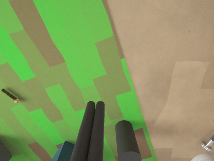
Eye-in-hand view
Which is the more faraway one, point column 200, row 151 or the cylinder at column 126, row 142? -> point column 200, row 151
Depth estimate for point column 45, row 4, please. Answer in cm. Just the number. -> 10.8
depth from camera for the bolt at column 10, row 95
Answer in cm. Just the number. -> 14.2
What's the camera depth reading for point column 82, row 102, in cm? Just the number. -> 15.1
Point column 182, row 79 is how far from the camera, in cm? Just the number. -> 13.9
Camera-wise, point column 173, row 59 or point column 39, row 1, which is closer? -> point column 39, row 1
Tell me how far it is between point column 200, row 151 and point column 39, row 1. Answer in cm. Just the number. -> 32.1
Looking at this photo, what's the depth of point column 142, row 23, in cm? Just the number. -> 11.5
